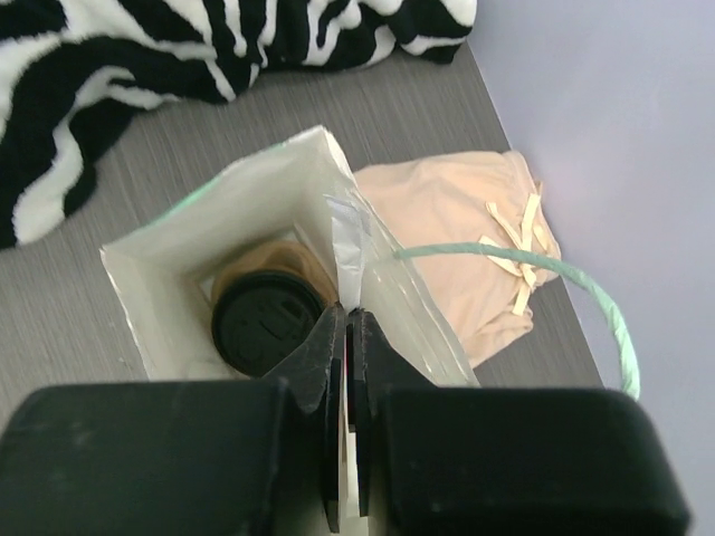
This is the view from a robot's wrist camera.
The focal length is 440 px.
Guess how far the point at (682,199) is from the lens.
Around 42.9 centimetres

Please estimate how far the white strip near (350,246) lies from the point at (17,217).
Around 38.5 centimetres

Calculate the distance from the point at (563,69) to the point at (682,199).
Around 19.3 centimetres

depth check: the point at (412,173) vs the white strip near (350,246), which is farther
The point at (412,173)

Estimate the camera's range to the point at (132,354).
Around 40.7 centimetres

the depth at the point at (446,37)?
Around 52.8 centimetres

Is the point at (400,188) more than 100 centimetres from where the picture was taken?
No

